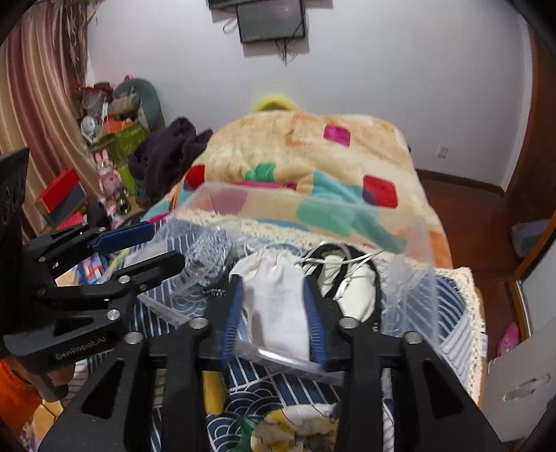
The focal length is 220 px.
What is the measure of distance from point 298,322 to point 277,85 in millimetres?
1448

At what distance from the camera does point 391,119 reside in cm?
121.1

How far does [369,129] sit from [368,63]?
0.81m

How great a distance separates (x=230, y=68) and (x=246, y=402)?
62.64 inches

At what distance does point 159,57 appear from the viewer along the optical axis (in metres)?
1.07

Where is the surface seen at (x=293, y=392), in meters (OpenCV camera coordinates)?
(0.015, 0.141, 0.145)

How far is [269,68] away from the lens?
1.13 metres

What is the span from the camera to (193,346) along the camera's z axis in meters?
0.06

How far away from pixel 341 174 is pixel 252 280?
0.41 meters

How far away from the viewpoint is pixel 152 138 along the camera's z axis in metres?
0.73

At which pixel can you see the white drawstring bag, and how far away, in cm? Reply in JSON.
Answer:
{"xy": [274, 296], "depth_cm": 15.9}

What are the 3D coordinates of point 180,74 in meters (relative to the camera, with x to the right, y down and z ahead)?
(-0.693, -1.102, 1.188)

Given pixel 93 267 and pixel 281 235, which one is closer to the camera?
pixel 281 235

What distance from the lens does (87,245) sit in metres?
0.12

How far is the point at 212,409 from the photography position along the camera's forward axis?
116 millimetres

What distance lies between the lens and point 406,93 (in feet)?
3.45

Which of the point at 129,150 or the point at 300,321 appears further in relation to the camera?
the point at 129,150

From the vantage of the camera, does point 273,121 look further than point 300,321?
Yes
